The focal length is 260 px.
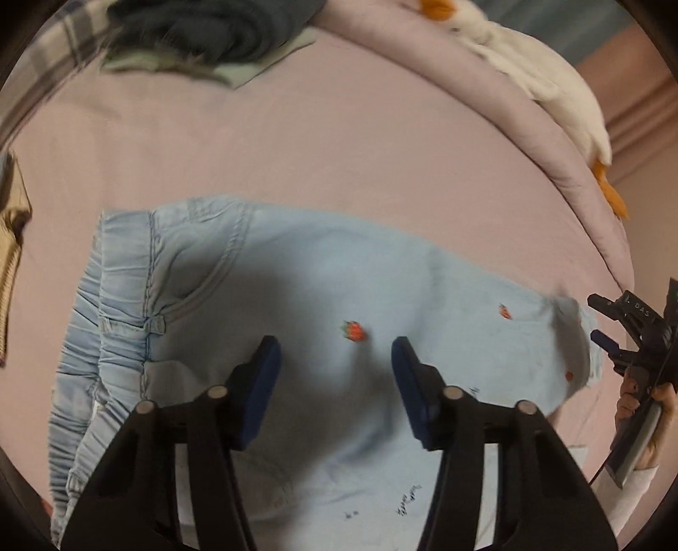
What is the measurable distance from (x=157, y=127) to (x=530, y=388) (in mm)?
389

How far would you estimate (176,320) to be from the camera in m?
0.111

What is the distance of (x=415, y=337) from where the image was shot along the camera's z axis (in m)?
0.154

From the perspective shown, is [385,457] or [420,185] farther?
[420,185]

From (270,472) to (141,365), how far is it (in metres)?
0.084

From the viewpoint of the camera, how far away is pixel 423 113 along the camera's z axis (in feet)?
0.780

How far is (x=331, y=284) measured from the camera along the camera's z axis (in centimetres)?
14.6

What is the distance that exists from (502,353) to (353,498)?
158 millimetres

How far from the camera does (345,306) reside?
0.145 metres

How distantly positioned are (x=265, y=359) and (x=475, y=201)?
8.94 inches

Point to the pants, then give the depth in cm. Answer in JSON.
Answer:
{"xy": [321, 296], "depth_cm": 14.2}

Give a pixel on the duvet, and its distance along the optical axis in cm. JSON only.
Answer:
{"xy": [500, 114], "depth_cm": 27.6}

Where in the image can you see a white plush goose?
(542,71)

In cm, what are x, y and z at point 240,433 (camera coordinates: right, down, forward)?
(-2.9, 4.6, 6.3)

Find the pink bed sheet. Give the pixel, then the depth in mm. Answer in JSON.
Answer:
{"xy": [296, 140], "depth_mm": 168}

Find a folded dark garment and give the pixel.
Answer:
(220, 25)

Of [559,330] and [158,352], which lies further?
[559,330]

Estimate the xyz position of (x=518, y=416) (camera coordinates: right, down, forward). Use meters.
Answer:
(0.058, 0.045, 0.060)

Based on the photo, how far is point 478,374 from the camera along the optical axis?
0.164 metres

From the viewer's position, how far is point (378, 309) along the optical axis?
15.1 cm

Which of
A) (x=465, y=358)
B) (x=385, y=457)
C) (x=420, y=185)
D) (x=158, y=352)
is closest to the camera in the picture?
(x=158, y=352)

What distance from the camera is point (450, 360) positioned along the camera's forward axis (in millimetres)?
159
